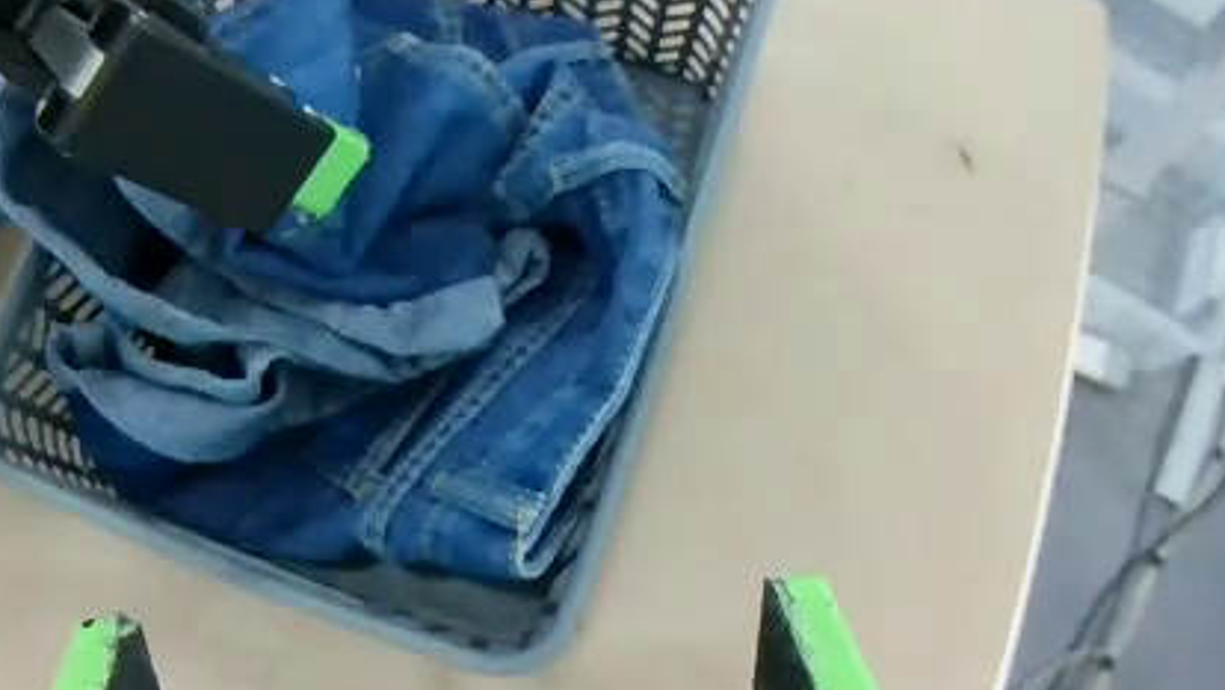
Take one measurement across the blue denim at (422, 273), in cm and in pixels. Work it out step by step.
True span ≈ 20.6 cm
Edges: (40, 241), (665, 294)
Span in the image = √((665 - 40)² + (294 - 241)²) = 627 px
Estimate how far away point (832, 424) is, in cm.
46.0
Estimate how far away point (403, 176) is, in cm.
39.1
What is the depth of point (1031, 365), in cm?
46.5
